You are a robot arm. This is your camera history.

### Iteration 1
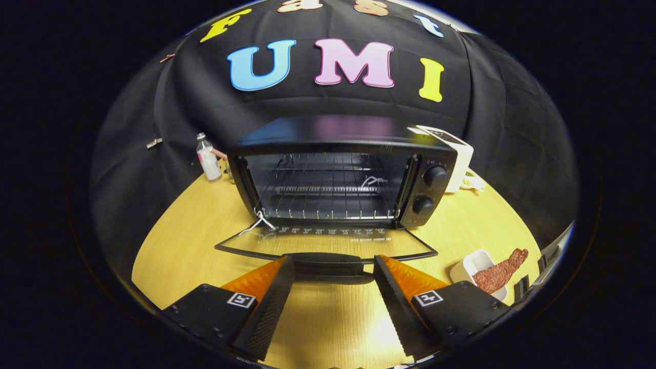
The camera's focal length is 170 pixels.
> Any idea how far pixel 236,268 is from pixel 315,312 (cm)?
15.4 centimetres
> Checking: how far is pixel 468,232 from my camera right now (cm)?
26.9 centimetres
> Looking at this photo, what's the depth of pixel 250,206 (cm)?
24.6 centimetres

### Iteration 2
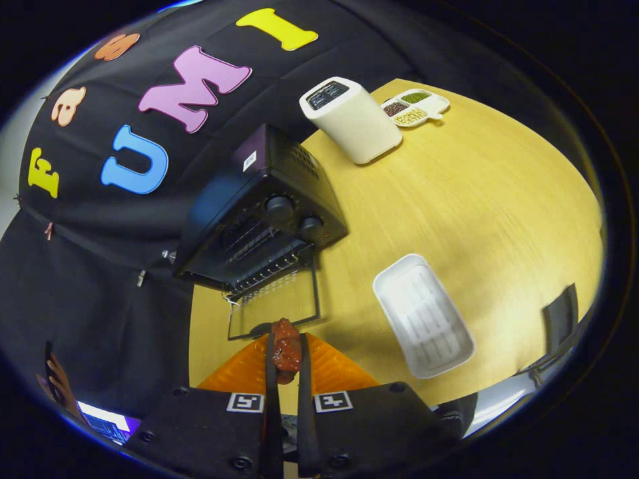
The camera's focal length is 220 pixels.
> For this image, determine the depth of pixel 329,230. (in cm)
35.4 centimetres
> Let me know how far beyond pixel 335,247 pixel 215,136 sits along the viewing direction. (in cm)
24.3 centimetres
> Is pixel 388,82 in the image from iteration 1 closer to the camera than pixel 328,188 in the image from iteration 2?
no
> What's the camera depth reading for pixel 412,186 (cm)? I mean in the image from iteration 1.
22.3 centimetres
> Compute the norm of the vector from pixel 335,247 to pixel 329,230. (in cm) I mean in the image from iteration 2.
5.3 centimetres
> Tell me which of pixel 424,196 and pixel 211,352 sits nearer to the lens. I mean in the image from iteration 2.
pixel 424,196
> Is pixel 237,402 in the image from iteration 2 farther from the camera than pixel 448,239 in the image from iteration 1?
no
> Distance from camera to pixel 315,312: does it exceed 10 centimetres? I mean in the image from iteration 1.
yes
